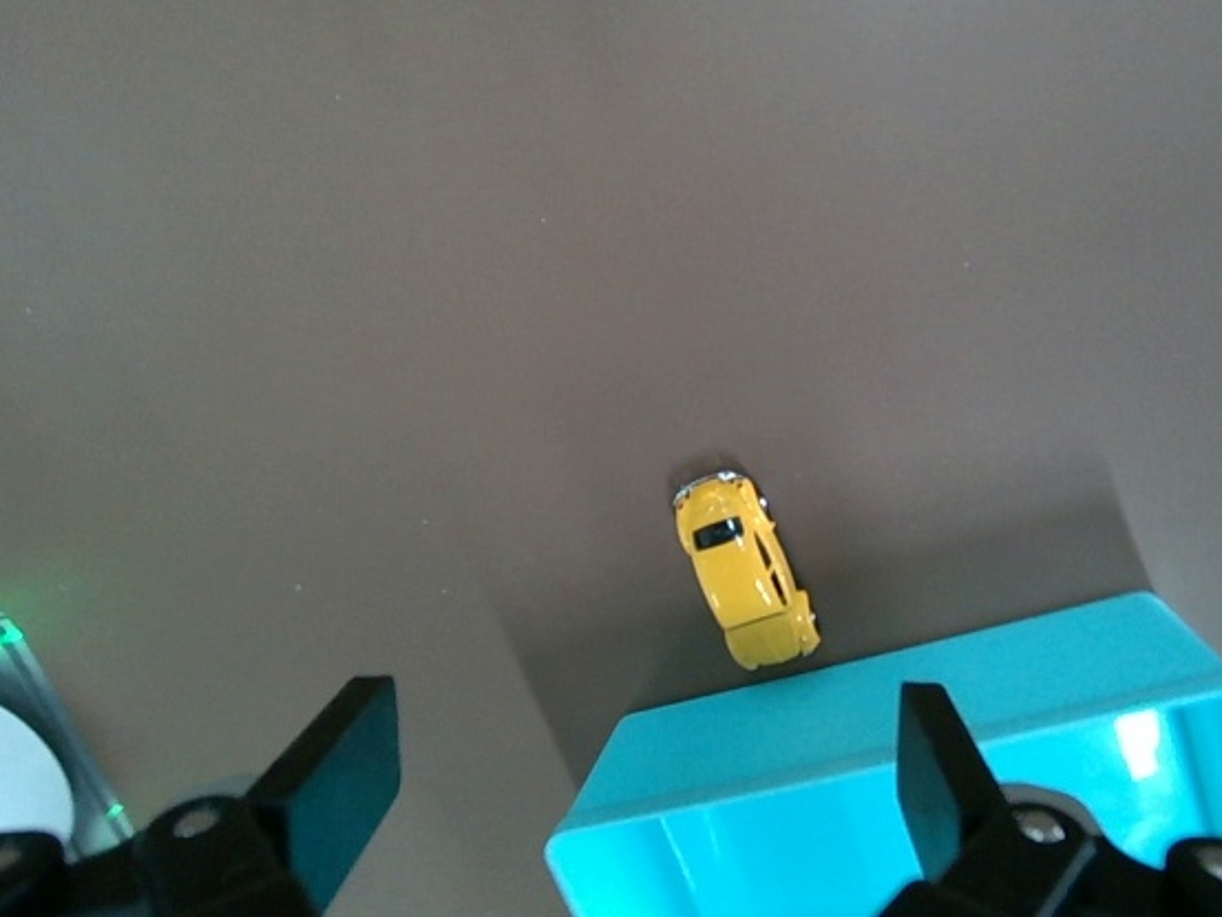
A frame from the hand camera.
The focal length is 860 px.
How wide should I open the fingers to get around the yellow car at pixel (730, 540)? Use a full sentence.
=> The estimated width of the yellow car at pixel (730, 540) is 4.4 centimeters.
